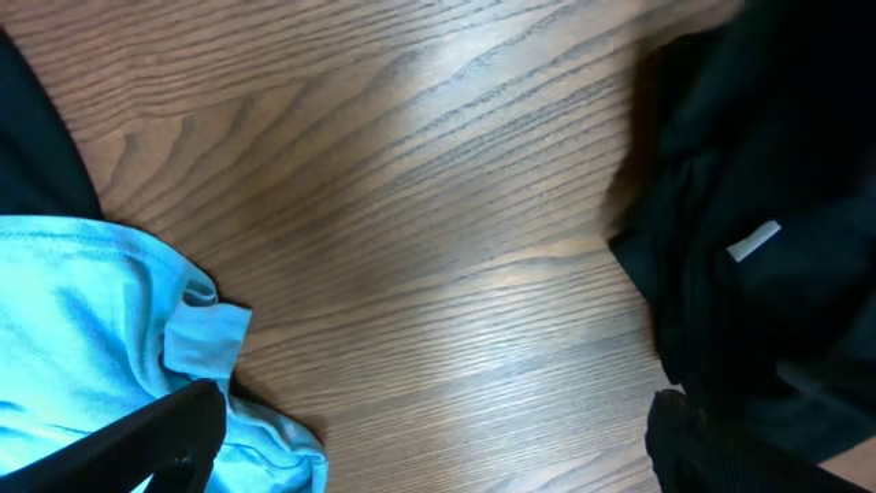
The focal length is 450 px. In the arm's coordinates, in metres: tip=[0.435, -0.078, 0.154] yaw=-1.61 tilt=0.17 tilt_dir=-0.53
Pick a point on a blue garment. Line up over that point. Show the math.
Blue garment: at (119, 329)
Going straight down, the gripper lands at: (414, 222)
Gap right in the image ≈ -0.156 m
Gap up in the image ≈ -0.051 m
Image right, in the arm's axes = (cos(yaw), sin(yaw)) = (cos(-1.61), sin(-1.61)) = (-0.039, -0.999)
Image up, in the arm's axes = (-sin(yaw), cos(yaw)) = (0.999, -0.039)
Move = gap right * image right + gap up * image up = -0.156 * (-0.039, -0.999) + (-0.051) * (0.999, -0.039) = (-0.045, 0.158) m
Target = tip + move = (0.435, -0.078) + (-0.045, 0.158) = (0.390, 0.080) m
Length of the move = sqrt((-0.045)^2 + 0.158^2) = 0.164 m
Lined up to begin with (within 0.02 m)? 0.164 >= 0.02, so no
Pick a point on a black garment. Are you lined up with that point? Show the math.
Black garment: at (764, 158)
Going straight down, the gripper lands at: (414, 222)
Gap right in the image ≈ 0.166 m
Gap up in the image ≈ 0.042 m
Image right, in the arm's axes = (cos(yaw), sin(yaw)) = (cos(-1.61), sin(-1.61)) = (-0.039, -0.999)
Image up, in the arm's axes = (-sin(yaw), cos(yaw)) = (0.999, -0.039)
Move = gap right * image right + gap up * image up = 0.166 * (-0.039, -0.999) + 0.042 * (0.999, -0.039) = (0.035, -0.167) m
Target = tip + move = (0.435, -0.078) + (0.035, -0.167) = (0.470, -0.245) m
Length of the move = sqrt(0.035^2 + (-0.167)^2) = 0.171 m
Lined up (within 0.02 m)? 0.171 >= 0.02, so no
